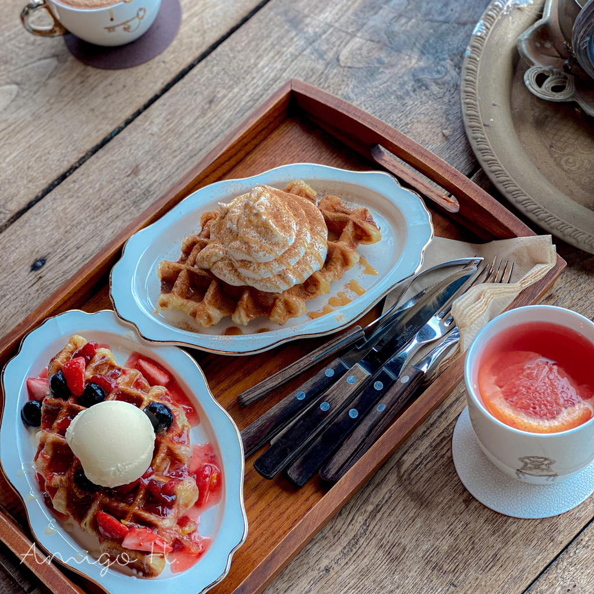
3D dist the belgian waffle near (x=129, y=496) to the fork near (x=390, y=397):
0.175 meters
the waffle with whipped cream near (x=264, y=256) to the beige cloth napkin near (x=488, y=293) dist:
0.149 meters
the beige cloth napkin near (x=488, y=293) depth:
0.624 meters
the white oval plate near (x=323, y=180) depth value:
0.692 meters
the white oval plate near (x=323, y=180)–pixel (x=450, y=486) distance:
0.236 meters
range to the fork near (x=390, y=397):
0.614 meters
pixel (x=136, y=251) distance to camera:
0.673 meters
